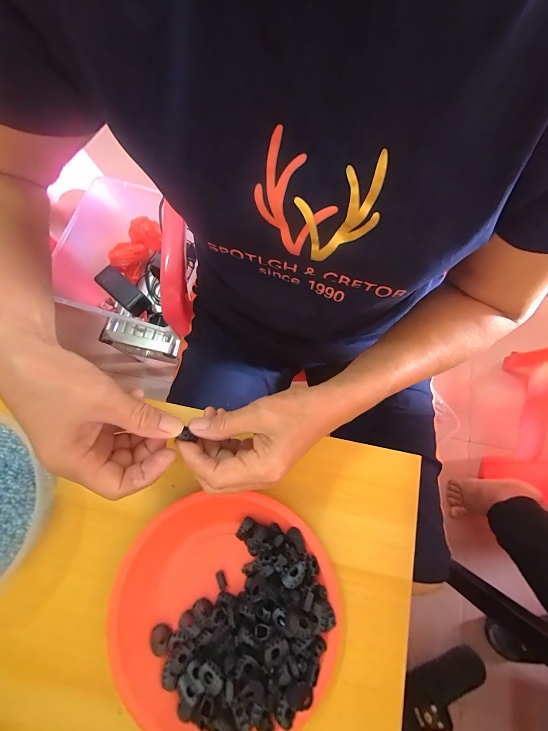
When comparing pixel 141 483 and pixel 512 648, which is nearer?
pixel 141 483

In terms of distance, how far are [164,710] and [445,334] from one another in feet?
1.341

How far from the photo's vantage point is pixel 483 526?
63.5cm

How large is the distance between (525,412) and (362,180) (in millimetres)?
860

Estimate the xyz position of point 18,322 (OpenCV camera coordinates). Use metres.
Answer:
(-0.179, -0.030, 0.206)

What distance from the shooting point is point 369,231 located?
0.196 meters

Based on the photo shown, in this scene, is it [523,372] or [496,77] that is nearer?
[496,77]

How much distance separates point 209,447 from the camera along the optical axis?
0.258m

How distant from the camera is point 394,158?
159 millimetres

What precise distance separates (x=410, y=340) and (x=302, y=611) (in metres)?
0.261

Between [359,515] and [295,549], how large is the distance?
0.245 ft

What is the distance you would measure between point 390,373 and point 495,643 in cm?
85.3

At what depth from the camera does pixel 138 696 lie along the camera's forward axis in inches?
9.74

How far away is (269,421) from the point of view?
0.233 m

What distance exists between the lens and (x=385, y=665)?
0.859 feet

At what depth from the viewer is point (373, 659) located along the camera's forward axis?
0.264 metres

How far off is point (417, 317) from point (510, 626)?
16.64 inches

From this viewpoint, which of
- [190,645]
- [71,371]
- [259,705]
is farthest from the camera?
[190,645]

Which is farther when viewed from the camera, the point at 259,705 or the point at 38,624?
the point at 38,624

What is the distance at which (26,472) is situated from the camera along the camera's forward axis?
299mm

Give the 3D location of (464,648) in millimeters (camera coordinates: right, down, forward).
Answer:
(450, 667, 693)

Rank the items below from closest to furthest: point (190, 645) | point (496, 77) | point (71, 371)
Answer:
point (496, 77) → point (71, 371) → point (190, 645)

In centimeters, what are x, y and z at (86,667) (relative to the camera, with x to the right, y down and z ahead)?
(-17.7, 28.7, 27.9)
